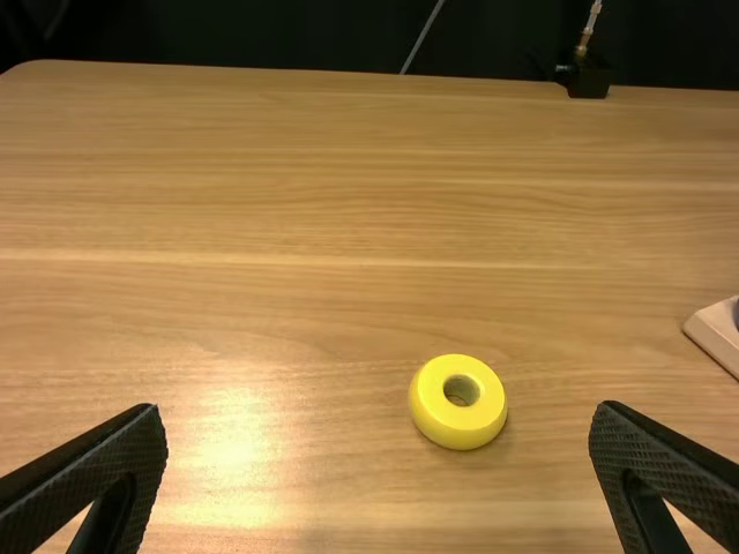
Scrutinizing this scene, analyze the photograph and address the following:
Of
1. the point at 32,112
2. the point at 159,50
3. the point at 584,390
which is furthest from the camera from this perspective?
the point at 159,50

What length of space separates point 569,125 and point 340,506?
45.3cm

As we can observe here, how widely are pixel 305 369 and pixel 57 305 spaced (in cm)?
15.9

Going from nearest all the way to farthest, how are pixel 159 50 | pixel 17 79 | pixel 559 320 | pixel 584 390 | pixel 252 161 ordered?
pixel 584 390, pixel 559 320, pixel 252 161, pixel 17 79, pixel 159 50

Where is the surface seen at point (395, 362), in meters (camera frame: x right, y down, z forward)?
(0.012, 0.049, 0.252)

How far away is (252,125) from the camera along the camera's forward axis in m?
0.450

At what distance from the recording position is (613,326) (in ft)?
0.919

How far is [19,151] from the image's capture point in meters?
0.393

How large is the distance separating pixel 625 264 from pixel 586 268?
0.104 ft

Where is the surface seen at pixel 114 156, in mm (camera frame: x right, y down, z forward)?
(-228, -105, 395)

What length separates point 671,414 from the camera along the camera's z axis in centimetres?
23.6

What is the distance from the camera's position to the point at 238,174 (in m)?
0.383

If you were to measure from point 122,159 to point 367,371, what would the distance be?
0.302 metres

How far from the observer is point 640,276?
31.5 centimetres

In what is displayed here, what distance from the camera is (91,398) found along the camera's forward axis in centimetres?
22.6

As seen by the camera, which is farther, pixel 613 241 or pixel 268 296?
pixel 613 241

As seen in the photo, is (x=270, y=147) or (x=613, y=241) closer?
(x=613, y=241)

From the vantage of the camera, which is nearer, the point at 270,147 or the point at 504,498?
the point at 504,498

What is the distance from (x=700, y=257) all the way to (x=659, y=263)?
0.036 m

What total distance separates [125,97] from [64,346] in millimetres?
344

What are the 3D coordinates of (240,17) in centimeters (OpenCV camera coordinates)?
(-16.6, -32.2, 55.9)

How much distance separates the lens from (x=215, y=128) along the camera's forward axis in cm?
44.2

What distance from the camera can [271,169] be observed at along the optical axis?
1.286 ft
